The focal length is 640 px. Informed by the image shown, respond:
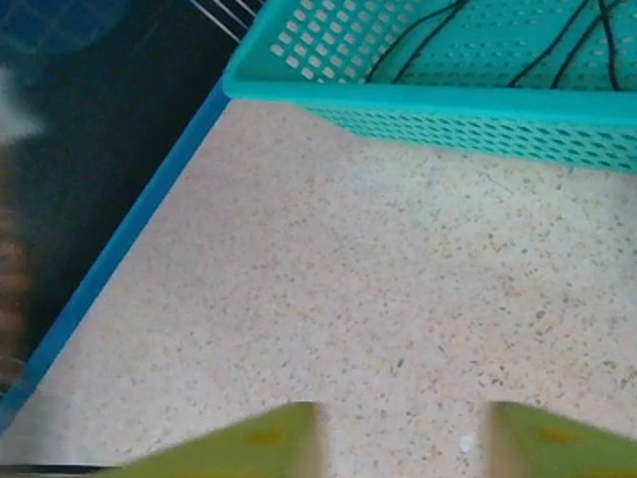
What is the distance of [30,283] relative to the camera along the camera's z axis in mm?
708

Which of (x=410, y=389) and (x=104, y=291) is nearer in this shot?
(x=410, y=389)

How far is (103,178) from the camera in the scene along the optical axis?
71.7 cm

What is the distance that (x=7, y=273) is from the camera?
0.69 metres

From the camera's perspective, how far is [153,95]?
2.361 ft

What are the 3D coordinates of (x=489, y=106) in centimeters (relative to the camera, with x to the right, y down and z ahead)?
(6.7, -5.2, 24.2)

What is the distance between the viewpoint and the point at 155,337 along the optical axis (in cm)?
55.0

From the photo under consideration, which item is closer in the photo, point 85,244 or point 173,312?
point 173,312

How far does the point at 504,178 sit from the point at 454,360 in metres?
0.11

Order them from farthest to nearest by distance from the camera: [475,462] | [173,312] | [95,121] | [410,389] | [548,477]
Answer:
1. [95,121]
2. [173,312]
3. [410,389]
4. [475,462]
5. [548,477]

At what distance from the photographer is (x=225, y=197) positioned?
1.915ft

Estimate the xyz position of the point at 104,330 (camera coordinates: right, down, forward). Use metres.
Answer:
(-0.195, 0.084, 0.618)

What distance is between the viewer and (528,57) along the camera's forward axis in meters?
0.39

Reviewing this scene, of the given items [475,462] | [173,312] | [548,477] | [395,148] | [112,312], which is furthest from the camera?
[112,312]

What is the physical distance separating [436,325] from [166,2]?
0.52 m

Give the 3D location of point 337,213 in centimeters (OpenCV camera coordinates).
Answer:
(1.4, -1.8, 45.8)

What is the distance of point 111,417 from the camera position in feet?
1.76

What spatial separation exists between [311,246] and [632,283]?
0.771 ft

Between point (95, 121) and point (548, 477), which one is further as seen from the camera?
point (95, 121)

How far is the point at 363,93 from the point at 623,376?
0.18 metres

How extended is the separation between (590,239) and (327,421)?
178 mm

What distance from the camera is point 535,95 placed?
22.8cm

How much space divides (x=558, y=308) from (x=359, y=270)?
0.473 feet
